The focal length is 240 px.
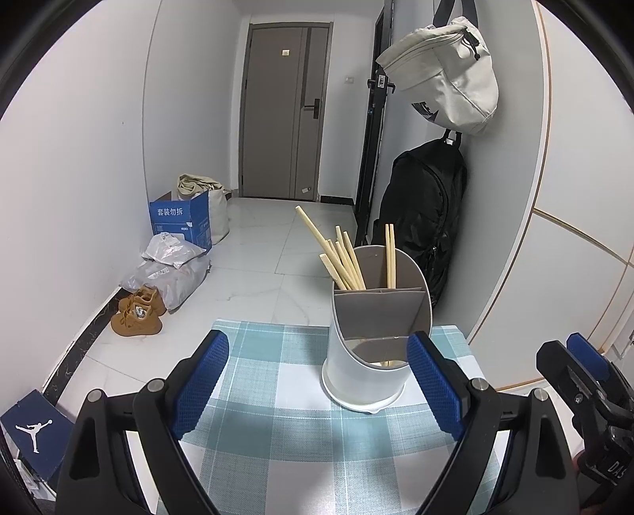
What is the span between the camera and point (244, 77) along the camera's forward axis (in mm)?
1823

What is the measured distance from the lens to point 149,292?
889 millimetres

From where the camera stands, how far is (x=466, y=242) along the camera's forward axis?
470 mm

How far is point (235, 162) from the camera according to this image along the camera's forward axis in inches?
91.04

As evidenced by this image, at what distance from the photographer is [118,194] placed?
2.729 feet

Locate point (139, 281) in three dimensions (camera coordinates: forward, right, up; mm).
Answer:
(935, -837, -54)

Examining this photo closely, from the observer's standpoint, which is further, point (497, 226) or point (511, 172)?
point (497, 226)

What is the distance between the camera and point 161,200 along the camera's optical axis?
1199mm

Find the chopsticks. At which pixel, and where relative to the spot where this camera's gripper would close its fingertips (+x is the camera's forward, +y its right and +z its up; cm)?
[348, 260], offset (12.7, 3.5, 4.6)

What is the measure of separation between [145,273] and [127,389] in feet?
1.934

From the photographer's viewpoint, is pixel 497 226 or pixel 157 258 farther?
pixel 157 258

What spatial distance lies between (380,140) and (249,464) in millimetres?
1567

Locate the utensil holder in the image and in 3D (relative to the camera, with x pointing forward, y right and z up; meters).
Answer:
(368, 357), at (0.233, 0.053, -0.088)

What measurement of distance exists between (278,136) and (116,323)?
2206 millimetres

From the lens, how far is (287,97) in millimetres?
1982

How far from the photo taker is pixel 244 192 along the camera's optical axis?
2.545m

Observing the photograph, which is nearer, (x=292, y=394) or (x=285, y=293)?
(x=292, y=394)

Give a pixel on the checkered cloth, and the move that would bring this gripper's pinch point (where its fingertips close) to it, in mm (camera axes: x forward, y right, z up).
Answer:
(277,416), offset (128, -48, -144)

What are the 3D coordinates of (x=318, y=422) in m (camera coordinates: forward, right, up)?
(0.257, 0.002, -0.185)

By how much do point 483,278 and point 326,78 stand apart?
7.897 feet
